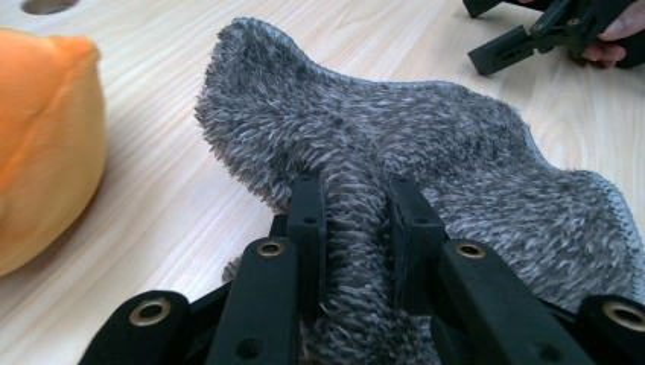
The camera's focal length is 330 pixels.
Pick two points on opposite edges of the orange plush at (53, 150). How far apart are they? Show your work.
True span: about 9.4 cm
Edges: (53, 37), (53, 241)
Span in the image = 241 - 37 = 204 px
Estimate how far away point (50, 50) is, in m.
0.144
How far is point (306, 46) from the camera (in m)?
0.286
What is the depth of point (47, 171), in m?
0.138
